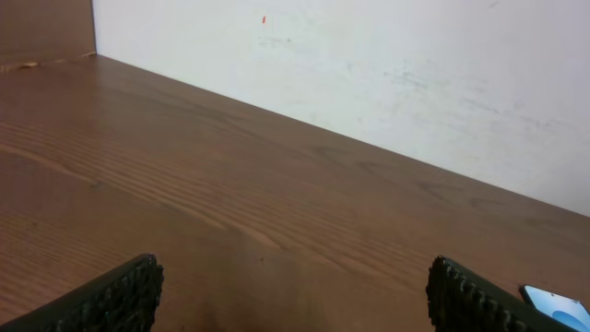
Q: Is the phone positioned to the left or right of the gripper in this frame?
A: Easy: right.
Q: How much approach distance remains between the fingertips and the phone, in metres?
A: 0.170 m along the approach axis.
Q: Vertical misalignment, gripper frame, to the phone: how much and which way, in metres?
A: Around 0.231 m down, I think.
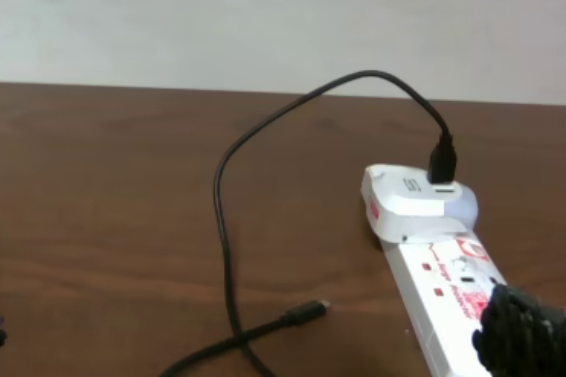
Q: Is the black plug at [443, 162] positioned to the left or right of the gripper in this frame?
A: Easy: right.
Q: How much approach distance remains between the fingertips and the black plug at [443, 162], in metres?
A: 0.235 m along the approach axis.
